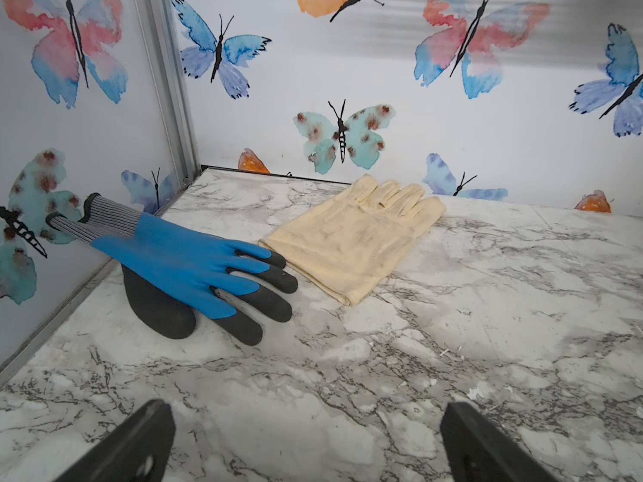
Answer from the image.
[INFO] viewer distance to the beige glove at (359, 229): 35.9 centimeters
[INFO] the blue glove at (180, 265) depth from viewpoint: 25.8 centimeters
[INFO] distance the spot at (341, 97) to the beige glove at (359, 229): 20.6 centimeters
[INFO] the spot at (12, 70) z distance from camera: 25.9 centimeters
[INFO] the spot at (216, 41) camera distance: 41.7 centimeters
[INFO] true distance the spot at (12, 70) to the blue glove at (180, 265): 23.4 centimeters
